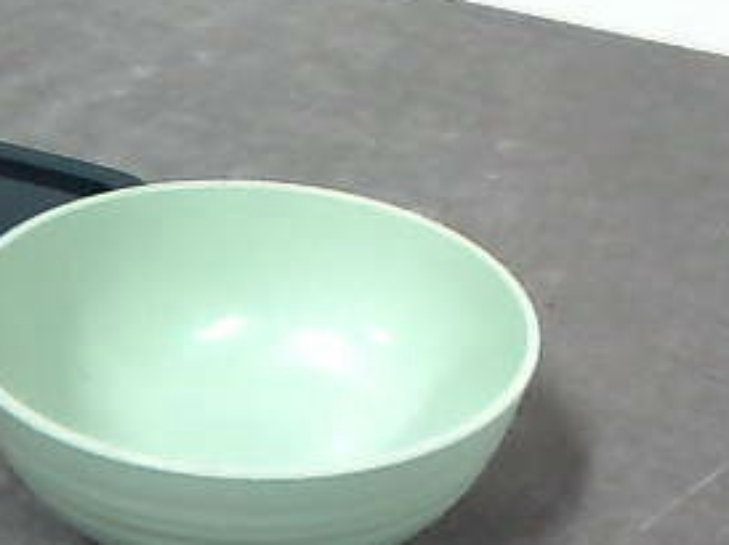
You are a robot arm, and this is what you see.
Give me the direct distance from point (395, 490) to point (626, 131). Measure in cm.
Around 35.4 cm, point to point.
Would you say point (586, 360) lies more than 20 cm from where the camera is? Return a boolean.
true
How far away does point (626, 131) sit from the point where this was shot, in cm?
The depth is 56.9 cm.
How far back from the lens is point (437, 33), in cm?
The depth is 66.4 cm.
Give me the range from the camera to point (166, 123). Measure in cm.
Its depth is about 52.2 cm.
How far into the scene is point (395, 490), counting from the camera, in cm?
About 25.6 cm.
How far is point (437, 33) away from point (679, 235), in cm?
It comes to 23.4 cm.
